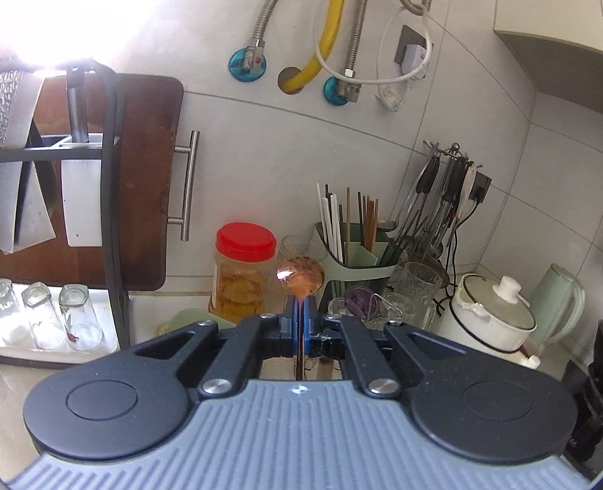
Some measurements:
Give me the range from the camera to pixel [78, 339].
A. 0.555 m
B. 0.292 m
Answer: B
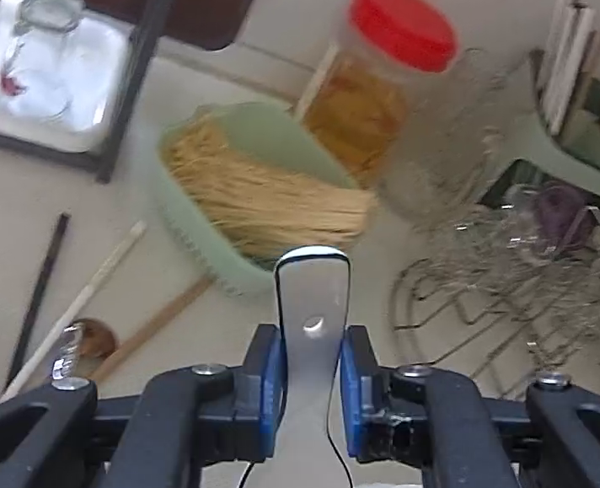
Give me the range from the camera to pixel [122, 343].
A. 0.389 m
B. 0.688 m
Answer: A
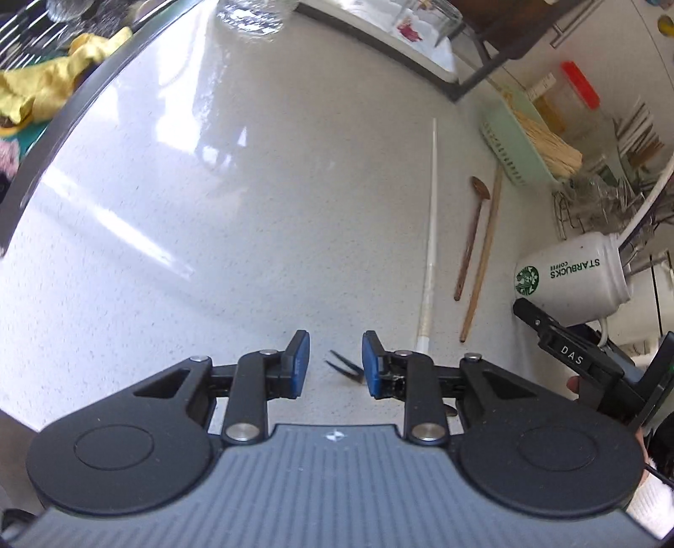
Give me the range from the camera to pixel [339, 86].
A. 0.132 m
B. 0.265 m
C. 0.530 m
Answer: B
